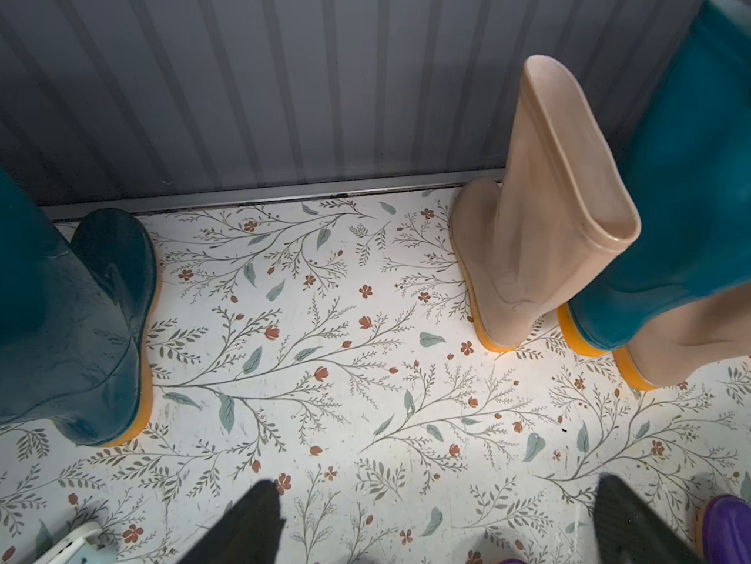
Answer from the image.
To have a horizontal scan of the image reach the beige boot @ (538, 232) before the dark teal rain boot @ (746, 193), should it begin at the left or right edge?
Left
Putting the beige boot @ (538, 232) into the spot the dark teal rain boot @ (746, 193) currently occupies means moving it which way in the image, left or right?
Right
